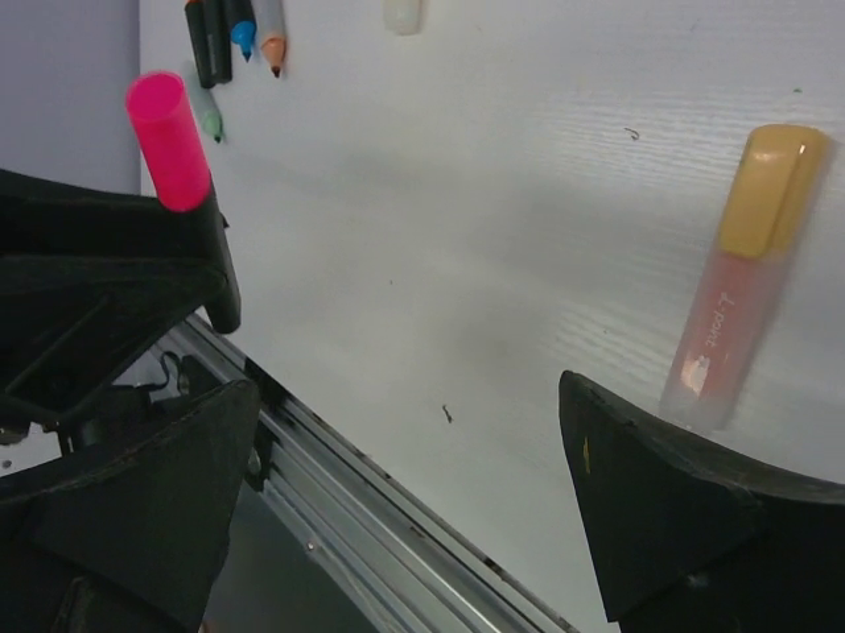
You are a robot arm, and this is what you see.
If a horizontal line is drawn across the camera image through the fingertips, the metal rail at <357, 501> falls below it.
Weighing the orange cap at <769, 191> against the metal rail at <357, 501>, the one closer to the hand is the orange cap.
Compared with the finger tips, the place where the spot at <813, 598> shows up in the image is lower.
